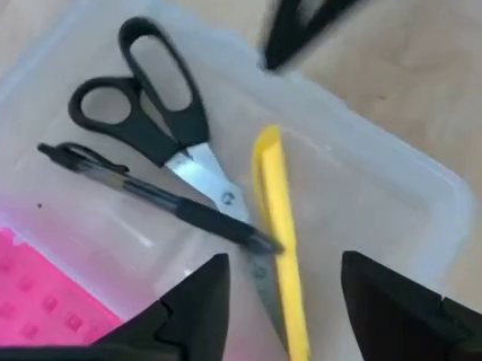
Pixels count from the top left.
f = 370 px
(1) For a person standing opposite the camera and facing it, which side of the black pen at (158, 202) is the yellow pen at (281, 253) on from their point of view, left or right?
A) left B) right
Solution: A) left
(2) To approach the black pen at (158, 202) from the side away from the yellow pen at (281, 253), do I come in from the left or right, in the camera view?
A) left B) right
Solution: A) left
